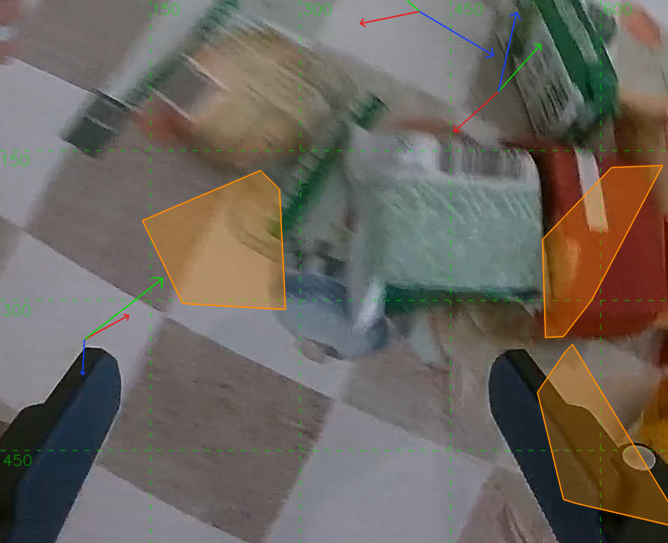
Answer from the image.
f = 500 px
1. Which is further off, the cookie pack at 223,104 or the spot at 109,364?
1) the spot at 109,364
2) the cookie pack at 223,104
2
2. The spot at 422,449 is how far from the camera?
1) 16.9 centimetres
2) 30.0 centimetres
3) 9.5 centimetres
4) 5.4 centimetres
1
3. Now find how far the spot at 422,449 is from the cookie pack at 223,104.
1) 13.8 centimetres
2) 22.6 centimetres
1
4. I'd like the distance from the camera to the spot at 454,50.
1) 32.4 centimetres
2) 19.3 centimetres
2
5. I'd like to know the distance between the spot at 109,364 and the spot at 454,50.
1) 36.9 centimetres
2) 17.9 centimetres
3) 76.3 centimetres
2
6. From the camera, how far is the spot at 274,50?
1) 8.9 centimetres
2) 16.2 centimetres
2
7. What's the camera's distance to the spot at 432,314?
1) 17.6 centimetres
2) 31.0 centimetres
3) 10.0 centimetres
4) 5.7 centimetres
1
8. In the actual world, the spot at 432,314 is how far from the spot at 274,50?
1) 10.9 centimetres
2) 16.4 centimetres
1
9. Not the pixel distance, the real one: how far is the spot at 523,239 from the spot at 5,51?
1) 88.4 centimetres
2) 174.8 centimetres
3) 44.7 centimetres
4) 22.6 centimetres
4
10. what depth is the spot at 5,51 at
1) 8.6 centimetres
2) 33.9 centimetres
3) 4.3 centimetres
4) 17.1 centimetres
4
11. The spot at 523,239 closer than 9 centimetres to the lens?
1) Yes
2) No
2
